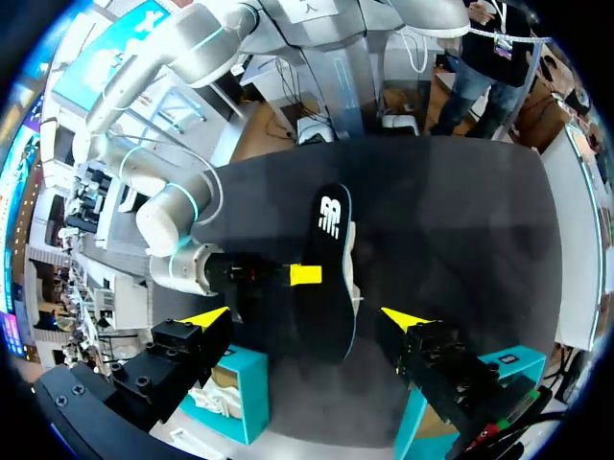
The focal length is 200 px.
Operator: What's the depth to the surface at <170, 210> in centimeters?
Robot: roughly 30 cm
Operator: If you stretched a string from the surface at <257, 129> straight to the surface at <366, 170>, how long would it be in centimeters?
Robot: roughly 165 cm
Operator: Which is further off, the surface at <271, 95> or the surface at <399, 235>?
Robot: the surface at <271, 95>
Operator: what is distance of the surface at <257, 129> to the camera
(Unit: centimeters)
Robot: roughly 178 cm
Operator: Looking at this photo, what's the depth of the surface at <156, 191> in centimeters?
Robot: roughly 33 cm
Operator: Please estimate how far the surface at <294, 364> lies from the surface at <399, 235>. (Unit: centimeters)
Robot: roughly 44 cm
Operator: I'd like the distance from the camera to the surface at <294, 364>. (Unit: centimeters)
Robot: roughly 47 cm
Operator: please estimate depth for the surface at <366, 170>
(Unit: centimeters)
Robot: roughly 53 cm
